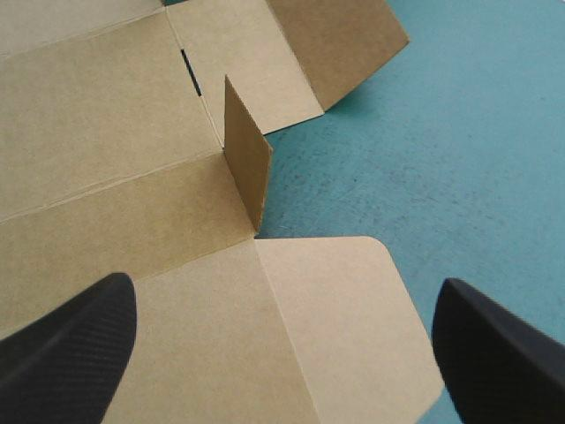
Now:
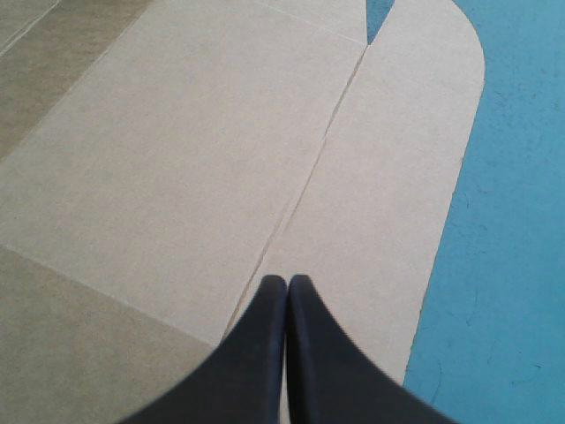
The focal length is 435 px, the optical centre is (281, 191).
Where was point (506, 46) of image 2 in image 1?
[525, 256]
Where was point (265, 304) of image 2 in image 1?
on the gripper
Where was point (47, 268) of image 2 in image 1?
out of view
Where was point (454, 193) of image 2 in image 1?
out of view
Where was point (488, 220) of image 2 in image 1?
out of view
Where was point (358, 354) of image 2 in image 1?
on the gripper
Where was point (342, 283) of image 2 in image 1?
out of view
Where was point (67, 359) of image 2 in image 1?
out of view
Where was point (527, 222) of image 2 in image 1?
out of view
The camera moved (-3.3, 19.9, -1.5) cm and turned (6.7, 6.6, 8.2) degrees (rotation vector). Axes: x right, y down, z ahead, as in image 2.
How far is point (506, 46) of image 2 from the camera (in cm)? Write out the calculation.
In image 1: (525, 256)
Lens distortion: small
With the camera's turn undone = (525, 256) rotated by (-6.7, -6.6, -8.2) degrees = (477, 273)
Disparity in y = 273 - 46 = 227 px
Pixels from centre = 273 - 191 = 82 px
Depth = (focal length * move down - pixels from centre * move ahead) / disparity = (435 * 19.9 - 82 * (-1.5)) / 227 = (8656.5 - (-123)) / 227 = 8779.5 / 227 = 38.7 cm
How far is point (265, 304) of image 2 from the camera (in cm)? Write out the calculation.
In image 1: it moves with the camera, so can't triangulate
Depth by eye: about 9.9 cm
